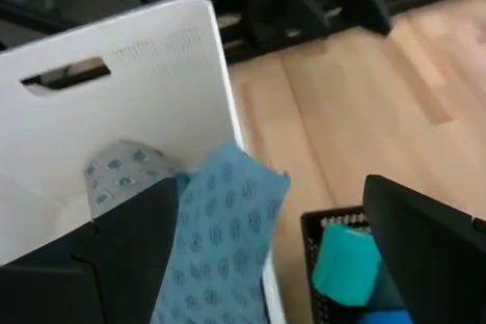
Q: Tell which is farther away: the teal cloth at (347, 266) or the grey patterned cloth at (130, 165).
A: The more distant is the grey patterned cloth.
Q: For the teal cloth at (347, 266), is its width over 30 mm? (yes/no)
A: yes
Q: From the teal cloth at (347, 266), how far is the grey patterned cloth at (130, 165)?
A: I'd say 23.9 cm.
